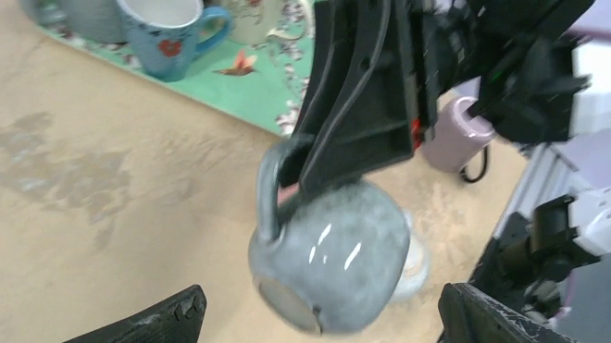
How far must I translate sideways so my jaws align with the mug @ (162, 22)? I need it in cm. Just the number. Use signs: + is left.
20.3
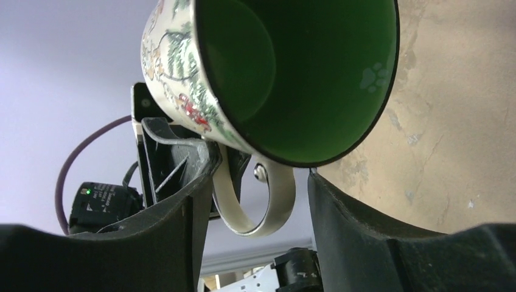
How far must I translate sideways so my jaws align with the cream flowered mug? I need it in cm. Just the number. Count left as positive.
-0.6
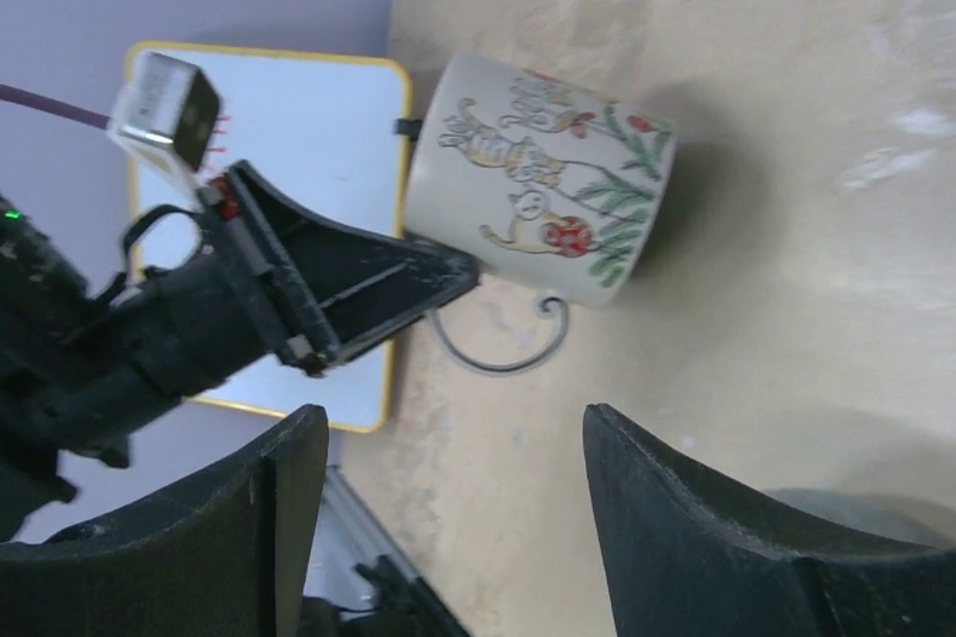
How far must I translate sideways so my jaws align with the cream flowered mug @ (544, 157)? I need it in cm. Just the number. Count left as positive.
-3.8
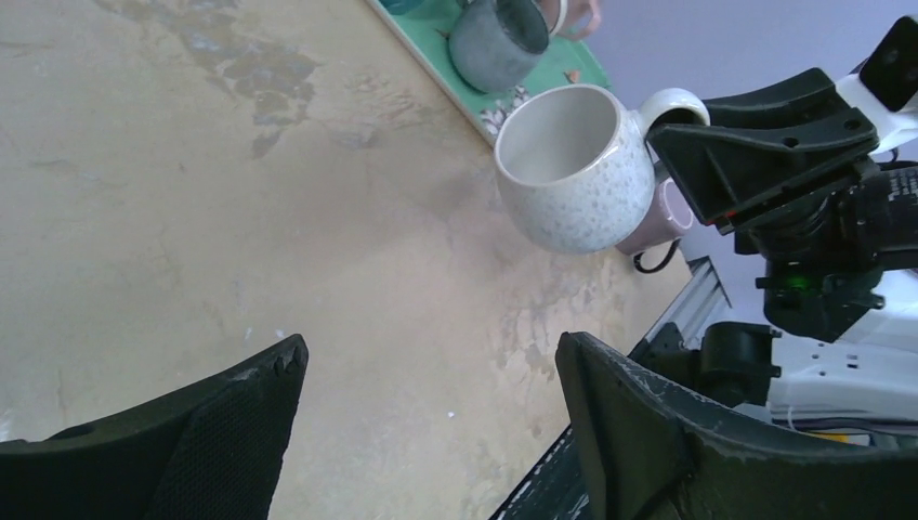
How far must I translate sideways so my jaws align with the mug @ (572, 154)? I need it in cm. Just the number. Use signs: + is left.
-7.6
